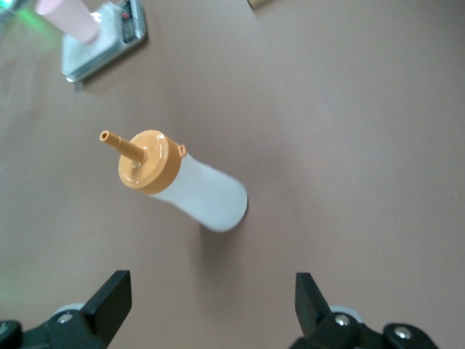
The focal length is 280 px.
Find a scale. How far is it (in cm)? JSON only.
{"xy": [123, 32], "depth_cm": 56.9}
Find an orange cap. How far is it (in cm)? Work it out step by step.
Position in the image: (149, 165)
Edge pixels: (100, 140), (177, 173)
Apparent size = √((177 - 100)² + (173 - 140)²) = 84 px
Real size ≈ 6.3 cm
Depth = focal length × real size / apparent size = 280 × 6.3 / 84 = 21.0 cm
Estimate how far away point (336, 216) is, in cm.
30.7
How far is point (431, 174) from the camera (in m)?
0.284
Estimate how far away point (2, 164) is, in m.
0.622
